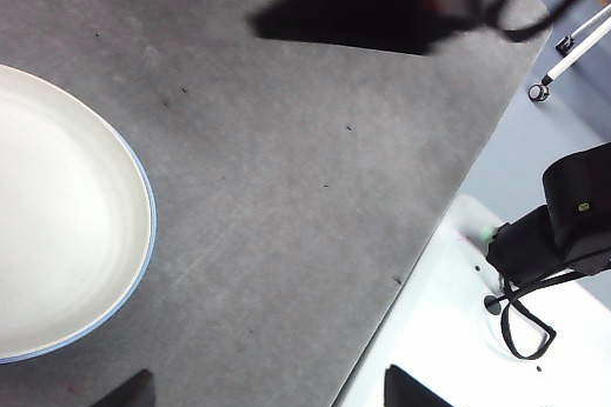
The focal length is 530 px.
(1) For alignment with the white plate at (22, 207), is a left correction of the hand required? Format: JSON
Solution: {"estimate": true}
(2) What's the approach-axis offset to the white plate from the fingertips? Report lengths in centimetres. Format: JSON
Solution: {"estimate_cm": 23.0}
